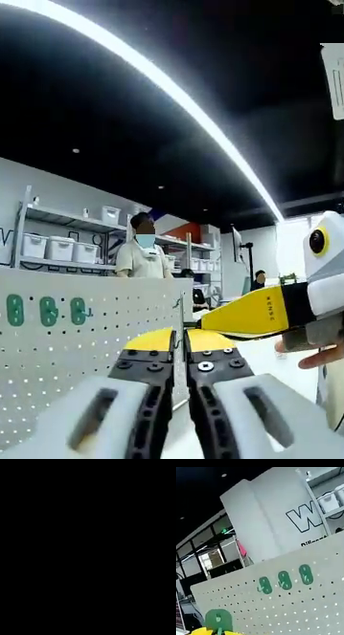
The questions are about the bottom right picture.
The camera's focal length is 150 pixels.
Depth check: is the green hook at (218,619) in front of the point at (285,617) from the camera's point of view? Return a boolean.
True
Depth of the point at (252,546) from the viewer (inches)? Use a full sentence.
The distance from the camera to the point at (252,546) is 116.3 inches.
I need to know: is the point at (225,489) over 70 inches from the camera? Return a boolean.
True
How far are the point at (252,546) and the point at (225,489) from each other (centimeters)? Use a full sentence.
As the crow flies, the point at (252,546) to the point at (225,489) is 139.7 centimeters.
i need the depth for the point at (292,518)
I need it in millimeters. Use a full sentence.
The point at (292,518) is at a depth of 2761 millimeters.
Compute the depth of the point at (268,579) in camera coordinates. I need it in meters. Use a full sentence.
The z-distance from the camera to the point at (268,579) is 0.345 meters.
